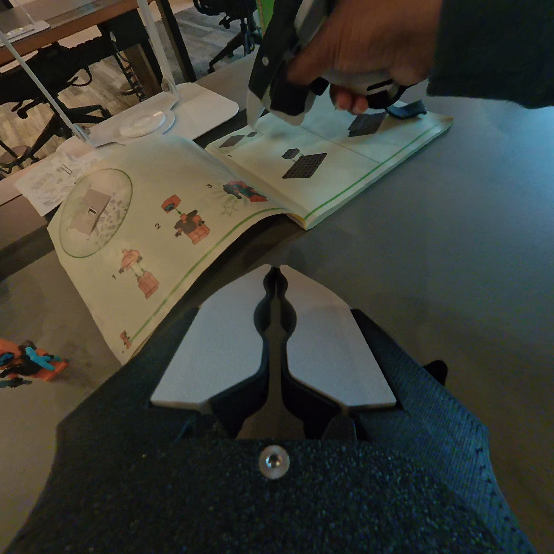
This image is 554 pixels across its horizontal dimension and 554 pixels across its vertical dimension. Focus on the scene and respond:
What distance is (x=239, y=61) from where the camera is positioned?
1.457 feet

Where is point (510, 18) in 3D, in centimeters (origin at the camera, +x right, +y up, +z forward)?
(12.3, 13.5, 13.9)

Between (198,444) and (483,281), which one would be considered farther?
(483,281)

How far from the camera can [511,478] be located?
4.54 inches

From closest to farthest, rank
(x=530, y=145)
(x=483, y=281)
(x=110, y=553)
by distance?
(x=110, y=553), (x=483, y=281), (x=530, y=145)

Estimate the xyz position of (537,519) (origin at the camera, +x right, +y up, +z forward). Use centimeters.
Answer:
(11.4, -10.6, 10.7)

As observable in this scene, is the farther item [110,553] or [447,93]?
[447,93]

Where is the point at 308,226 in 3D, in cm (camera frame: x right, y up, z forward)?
(2.6, 4.1, 21.3)

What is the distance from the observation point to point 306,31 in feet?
0.65

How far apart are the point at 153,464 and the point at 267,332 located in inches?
5.03

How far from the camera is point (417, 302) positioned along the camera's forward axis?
169 millimetres

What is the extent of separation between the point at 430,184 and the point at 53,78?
1647mm

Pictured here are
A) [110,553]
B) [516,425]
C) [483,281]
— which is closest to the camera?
[110,553]

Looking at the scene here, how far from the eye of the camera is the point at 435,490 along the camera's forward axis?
0.04 meters

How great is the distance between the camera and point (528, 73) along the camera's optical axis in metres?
0.15

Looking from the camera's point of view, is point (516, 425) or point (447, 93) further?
point (447, 93)

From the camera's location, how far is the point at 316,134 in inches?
11.26

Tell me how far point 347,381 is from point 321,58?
23.5cm

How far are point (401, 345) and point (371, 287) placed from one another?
0.04 m

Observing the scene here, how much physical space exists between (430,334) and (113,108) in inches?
114.35

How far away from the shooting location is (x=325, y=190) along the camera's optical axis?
234 millimetres

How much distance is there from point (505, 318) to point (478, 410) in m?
0.06

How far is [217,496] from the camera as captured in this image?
0.141 ft
